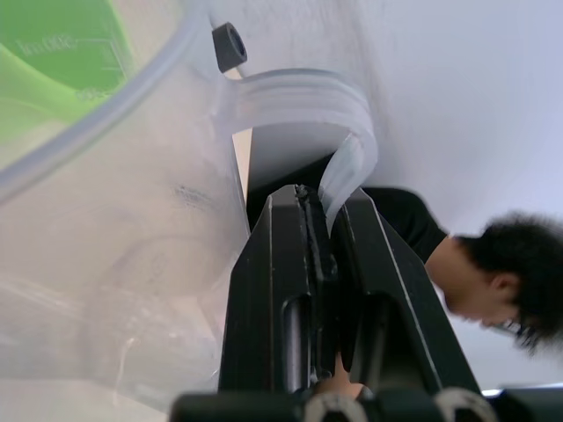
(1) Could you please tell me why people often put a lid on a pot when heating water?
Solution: A lid traps heat and steam, so the water boils sooner.
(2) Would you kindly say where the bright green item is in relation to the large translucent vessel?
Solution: Inside it, or seen behind its rim
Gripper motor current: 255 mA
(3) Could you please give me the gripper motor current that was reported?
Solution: 255 mA
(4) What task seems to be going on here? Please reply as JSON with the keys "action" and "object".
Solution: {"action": "gripping or holding", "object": "clear plastic container"}
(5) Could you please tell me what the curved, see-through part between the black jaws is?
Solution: It looks like the handle of a clear plastic container, such as a jug or measuring cup.
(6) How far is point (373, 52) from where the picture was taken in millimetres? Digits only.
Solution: 661
